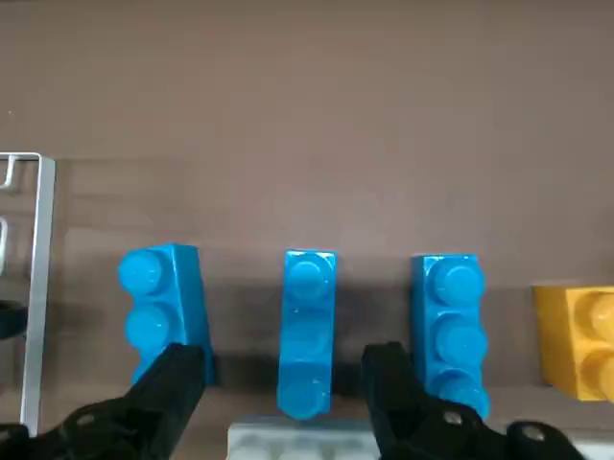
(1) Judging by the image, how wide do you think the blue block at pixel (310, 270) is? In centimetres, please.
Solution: 3.0 cm.
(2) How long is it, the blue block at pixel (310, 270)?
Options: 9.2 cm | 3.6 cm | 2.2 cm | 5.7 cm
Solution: 9.2 cm
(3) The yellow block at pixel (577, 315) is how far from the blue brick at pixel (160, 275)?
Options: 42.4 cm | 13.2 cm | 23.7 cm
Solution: 23.7 cm
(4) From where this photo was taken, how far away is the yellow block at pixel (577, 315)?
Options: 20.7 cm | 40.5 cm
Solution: 20.7 cm
